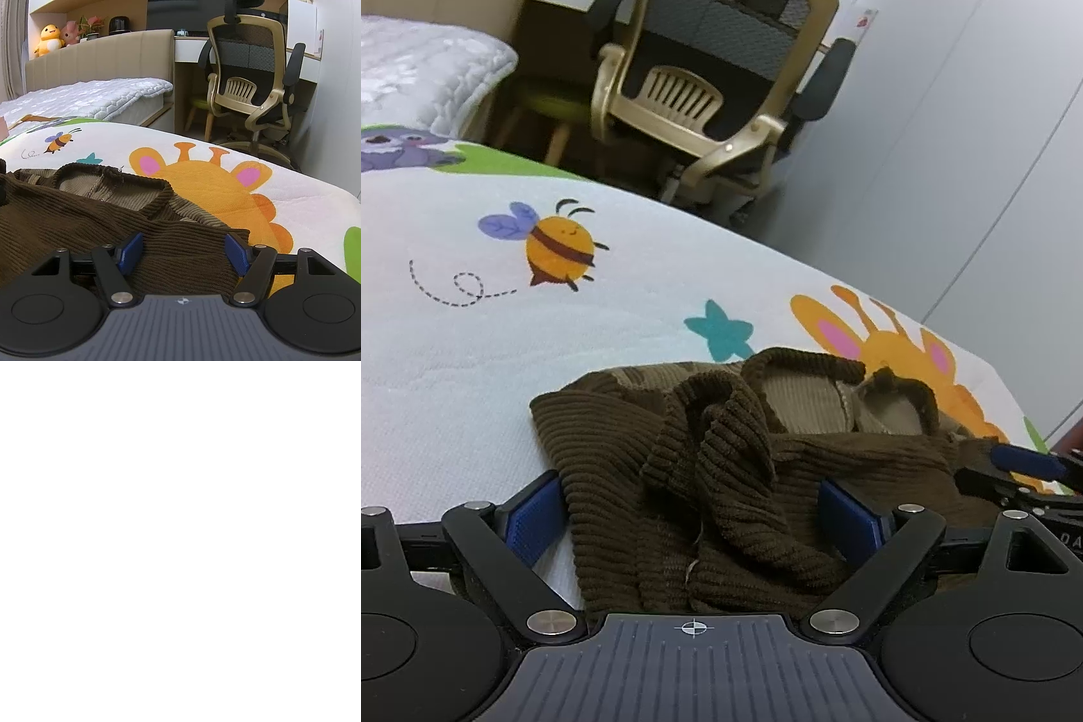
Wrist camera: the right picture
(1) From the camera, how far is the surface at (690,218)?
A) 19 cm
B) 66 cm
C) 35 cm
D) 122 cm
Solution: C)
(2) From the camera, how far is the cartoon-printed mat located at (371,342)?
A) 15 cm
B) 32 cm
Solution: A)
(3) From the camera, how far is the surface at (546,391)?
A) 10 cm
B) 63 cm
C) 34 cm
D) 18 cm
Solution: D)
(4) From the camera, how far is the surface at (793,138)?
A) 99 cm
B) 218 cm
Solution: A)
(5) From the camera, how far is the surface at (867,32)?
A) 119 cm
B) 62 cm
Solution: A)
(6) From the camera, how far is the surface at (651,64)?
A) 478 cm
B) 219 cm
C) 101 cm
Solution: C)
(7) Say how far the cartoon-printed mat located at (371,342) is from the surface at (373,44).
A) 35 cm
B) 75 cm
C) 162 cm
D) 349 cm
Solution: B)
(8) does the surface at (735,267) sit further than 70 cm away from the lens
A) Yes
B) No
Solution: B)
